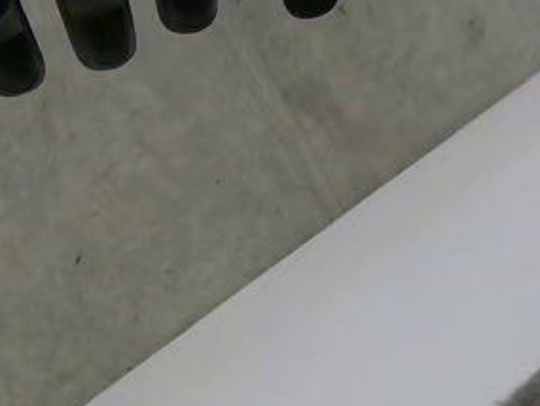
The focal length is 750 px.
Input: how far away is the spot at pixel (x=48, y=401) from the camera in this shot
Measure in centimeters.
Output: Approximately 60.3cm
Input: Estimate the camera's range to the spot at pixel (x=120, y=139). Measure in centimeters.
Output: Approximately 61.9cm
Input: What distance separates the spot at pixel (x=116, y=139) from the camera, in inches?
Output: Approximately 24.3in
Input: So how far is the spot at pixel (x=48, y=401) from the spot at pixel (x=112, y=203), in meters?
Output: Approximately 0.168m
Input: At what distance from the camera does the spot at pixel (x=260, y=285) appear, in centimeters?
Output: Approximately 63.0cm
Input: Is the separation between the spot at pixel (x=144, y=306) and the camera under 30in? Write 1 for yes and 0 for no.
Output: 1
